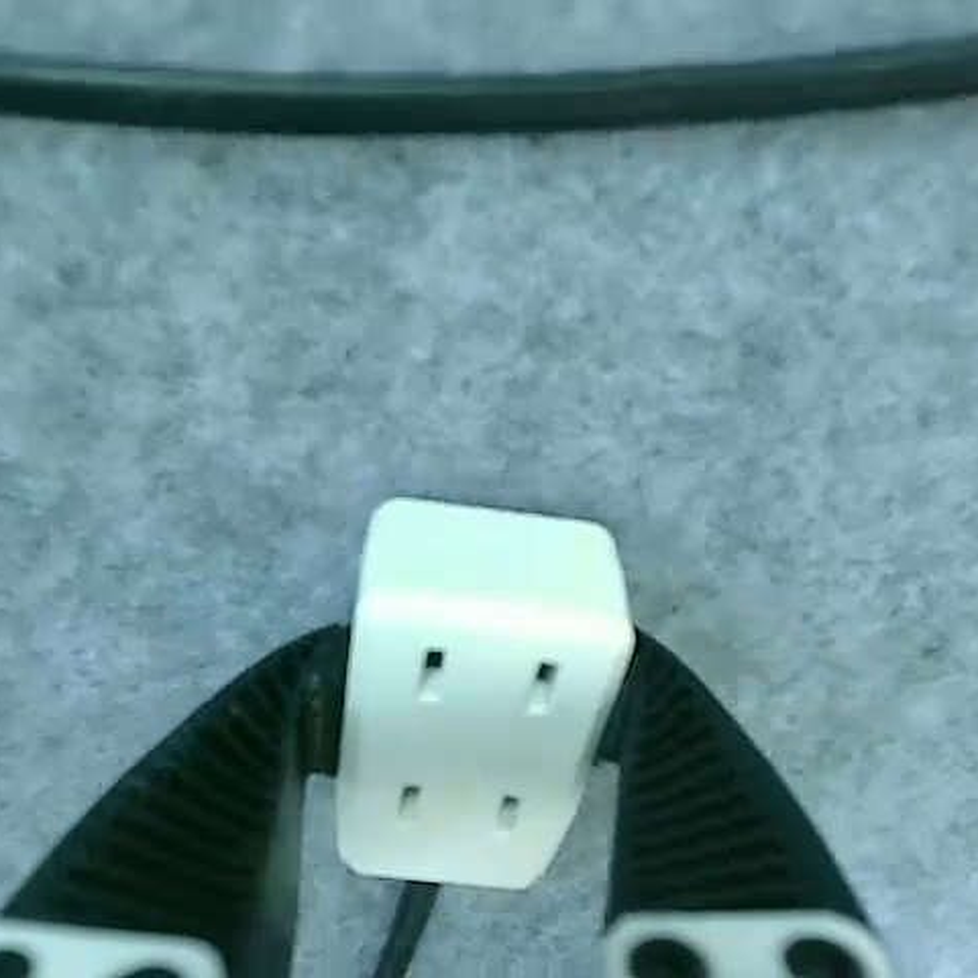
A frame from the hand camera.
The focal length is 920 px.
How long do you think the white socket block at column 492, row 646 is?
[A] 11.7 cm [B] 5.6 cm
[B]
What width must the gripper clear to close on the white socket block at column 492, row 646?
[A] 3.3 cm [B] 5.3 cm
[A]
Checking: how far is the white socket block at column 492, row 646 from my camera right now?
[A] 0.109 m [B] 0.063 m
[A]
